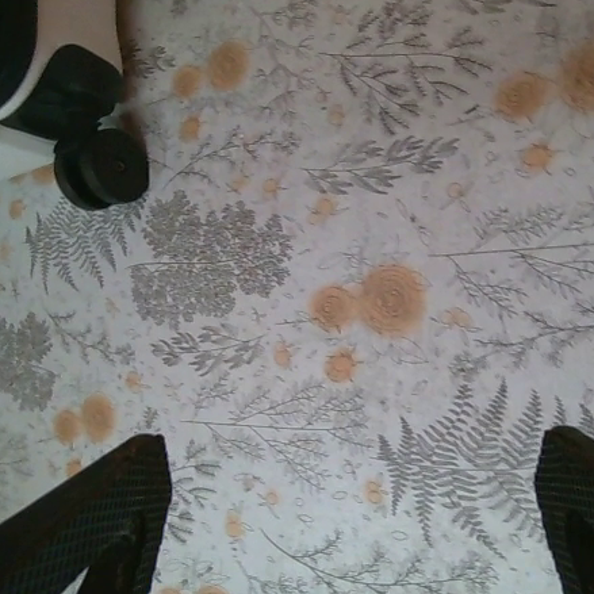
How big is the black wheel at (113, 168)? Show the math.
Actual span ≈ 5.7 cm
Edge pixels: (113, 129), (113, 203)
Apparent span = 203 - 129 = 74 px
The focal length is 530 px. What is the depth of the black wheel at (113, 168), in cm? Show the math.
Depth = focal length × actual span / apparent span = 530 × 5.7 / 74 = 40.8 cm
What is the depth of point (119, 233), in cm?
43.8
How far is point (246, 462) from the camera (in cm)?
37.3
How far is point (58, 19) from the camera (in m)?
0.355
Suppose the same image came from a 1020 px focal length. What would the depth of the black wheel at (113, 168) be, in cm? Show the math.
Depth = focal length × actual span / apparent span = 1020 × 5.7 / 74 = 78.6 cm
